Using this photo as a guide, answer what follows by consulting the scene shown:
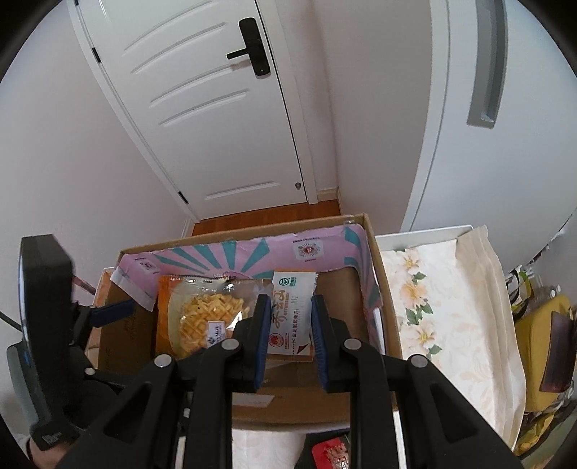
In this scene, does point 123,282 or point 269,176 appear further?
point 269,176

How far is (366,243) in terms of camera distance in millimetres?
189

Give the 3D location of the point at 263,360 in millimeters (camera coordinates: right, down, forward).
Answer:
(-10, 44, 77)

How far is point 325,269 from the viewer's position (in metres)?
0.267

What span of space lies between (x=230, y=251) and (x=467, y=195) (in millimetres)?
322

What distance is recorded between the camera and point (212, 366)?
0.206 ft

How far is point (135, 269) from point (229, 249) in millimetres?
162

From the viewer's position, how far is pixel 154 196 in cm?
108.0

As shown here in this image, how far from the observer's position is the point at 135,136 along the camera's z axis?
0.845 meters

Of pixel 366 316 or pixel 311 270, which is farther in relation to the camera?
pixel 311 270

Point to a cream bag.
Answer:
(480, 267)

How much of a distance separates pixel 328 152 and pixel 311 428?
1.144 metres

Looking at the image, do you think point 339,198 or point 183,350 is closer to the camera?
point 183,350

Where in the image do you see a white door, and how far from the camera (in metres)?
[216, 108], 0.822 metres

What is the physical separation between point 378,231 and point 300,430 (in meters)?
0.407

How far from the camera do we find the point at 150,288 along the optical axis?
0.283 metres

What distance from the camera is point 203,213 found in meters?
1.429

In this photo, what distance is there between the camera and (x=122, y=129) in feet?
2.535

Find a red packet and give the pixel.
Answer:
(332, 451)

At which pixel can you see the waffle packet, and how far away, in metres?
[206, 318], 0.212 metres

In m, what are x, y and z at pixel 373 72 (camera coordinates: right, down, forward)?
(0.126, -0.257, 0.235)

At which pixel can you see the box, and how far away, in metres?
(391,318), 0.143 metres

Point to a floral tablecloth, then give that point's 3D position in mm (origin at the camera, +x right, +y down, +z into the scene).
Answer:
[447, 307], at (202, 77, 220)
